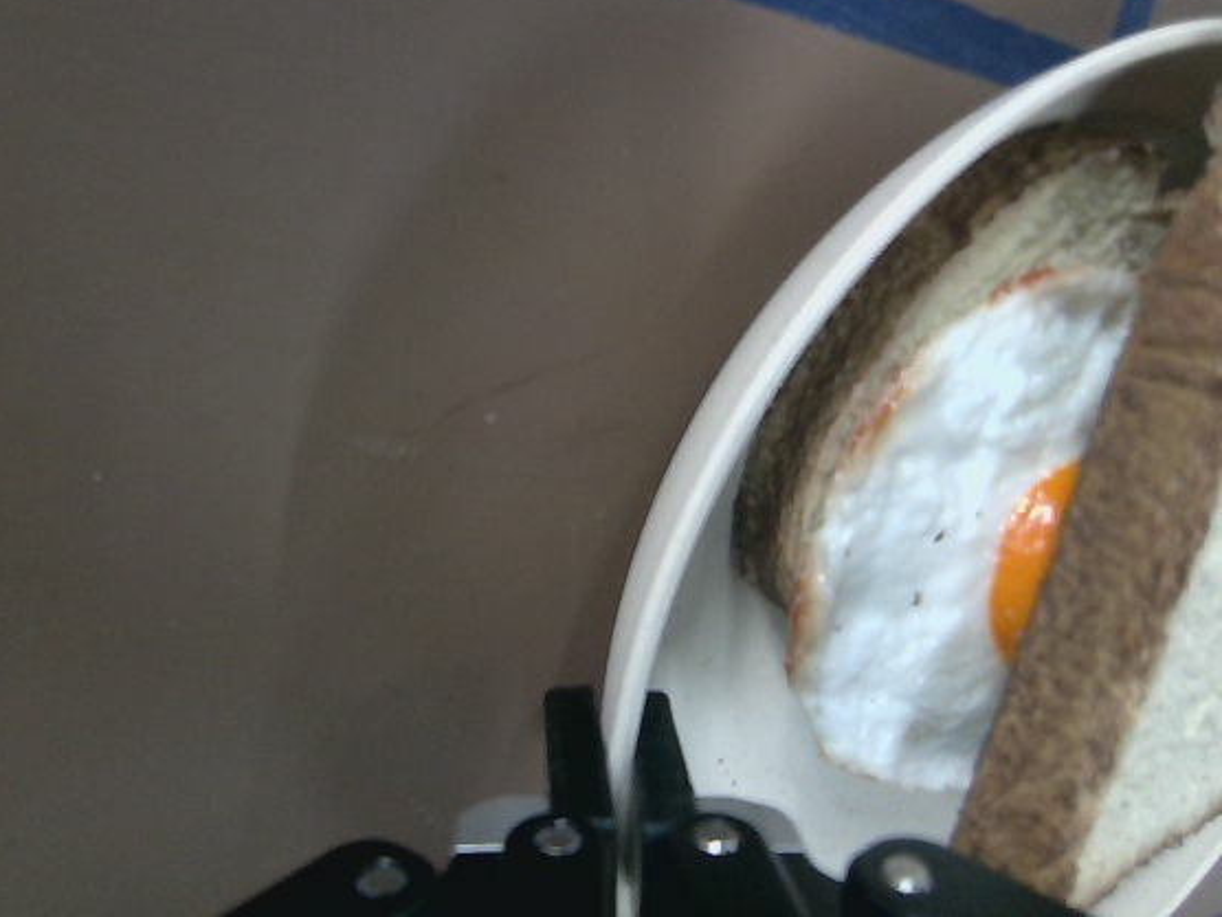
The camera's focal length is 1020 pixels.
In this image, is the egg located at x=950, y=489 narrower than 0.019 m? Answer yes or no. No
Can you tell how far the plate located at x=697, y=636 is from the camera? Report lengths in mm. 166 mm
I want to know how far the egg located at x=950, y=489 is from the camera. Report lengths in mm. 152 mm
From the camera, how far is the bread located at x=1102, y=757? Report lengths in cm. 14.1 cm
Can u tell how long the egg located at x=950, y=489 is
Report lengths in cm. 8.2 cm
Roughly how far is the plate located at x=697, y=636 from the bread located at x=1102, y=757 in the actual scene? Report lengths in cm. 5.9 cm
